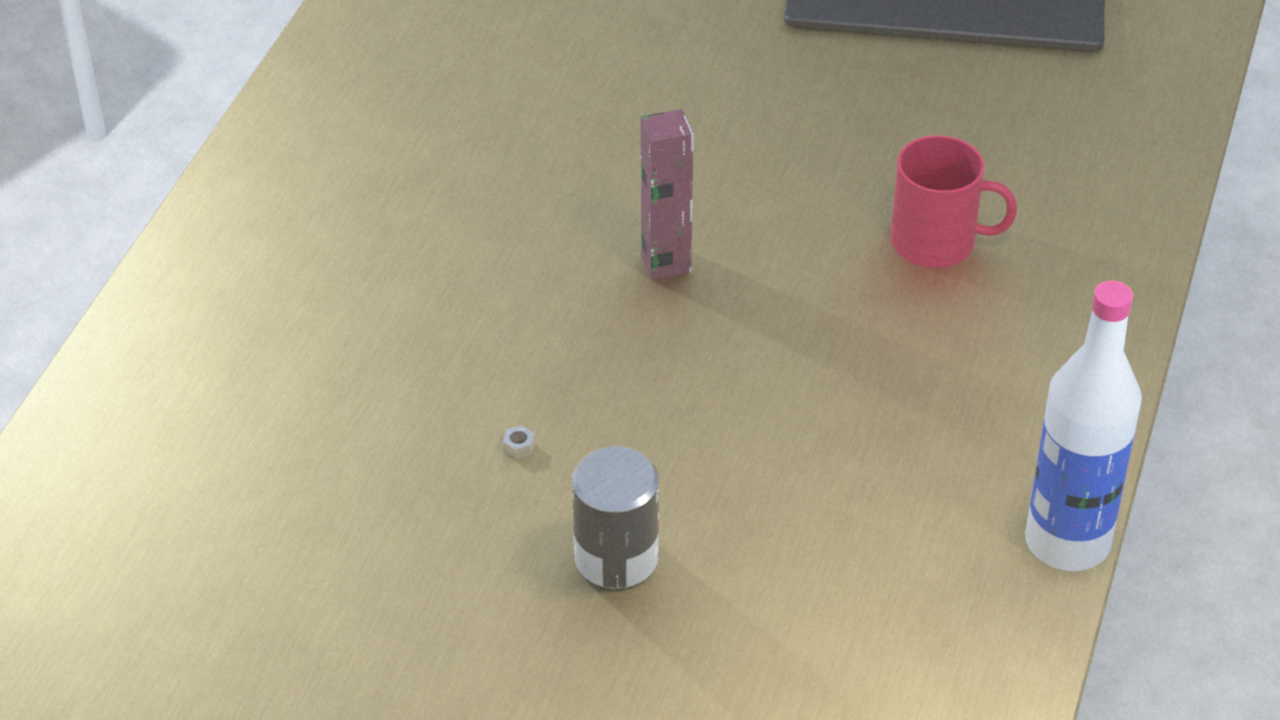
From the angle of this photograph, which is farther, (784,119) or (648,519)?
(784,119)

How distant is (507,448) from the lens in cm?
226.7

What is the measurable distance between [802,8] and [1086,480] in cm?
81.2

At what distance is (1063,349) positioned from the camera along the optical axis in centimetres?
236.4

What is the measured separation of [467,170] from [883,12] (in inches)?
19.84

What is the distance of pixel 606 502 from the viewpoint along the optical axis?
2.087 metres

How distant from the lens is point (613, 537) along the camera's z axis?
210.9 cm

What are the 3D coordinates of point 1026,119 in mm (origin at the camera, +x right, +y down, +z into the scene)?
(403, -251, 2599)

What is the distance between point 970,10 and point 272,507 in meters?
0.983

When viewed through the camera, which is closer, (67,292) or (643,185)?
(643,185)

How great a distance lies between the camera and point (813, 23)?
269.9 cm

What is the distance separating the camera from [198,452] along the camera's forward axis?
2275 millimetres

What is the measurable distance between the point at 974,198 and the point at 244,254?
28.23 inches

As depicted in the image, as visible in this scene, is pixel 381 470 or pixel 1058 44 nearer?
pixel 381 470

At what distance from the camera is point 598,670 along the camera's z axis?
210.1 cm

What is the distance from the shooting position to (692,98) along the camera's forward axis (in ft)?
8.609

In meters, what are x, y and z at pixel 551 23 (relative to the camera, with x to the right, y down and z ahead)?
(-0.096, -0.367, 2.713)

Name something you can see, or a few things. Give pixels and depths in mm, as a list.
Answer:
- nut (518, 436): 2280 mm
- mug (941, 201): 2381 mm
